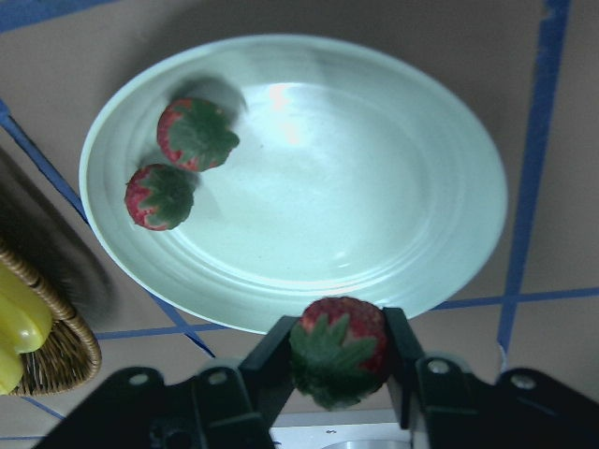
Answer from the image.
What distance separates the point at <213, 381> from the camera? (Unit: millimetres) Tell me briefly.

The point at <213, 381> is at a depth of 105mm.

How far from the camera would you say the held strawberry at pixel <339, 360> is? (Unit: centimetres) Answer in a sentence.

Looking through the camera, the held strawberry at pixel <339, 360> is about 12.1cm away.

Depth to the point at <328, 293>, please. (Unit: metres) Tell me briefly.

The point at <328, 293> appears at a camera distance of 0.272m.

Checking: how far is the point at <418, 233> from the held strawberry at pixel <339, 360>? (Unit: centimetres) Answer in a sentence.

A string stretched from the point at <418, 233> to the held strawberry at pixel <339, 360> would measure 12.8cm.

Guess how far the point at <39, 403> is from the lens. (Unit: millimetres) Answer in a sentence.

The distance between the lens and the point at <39, 403> is 480mm.

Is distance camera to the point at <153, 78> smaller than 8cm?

no

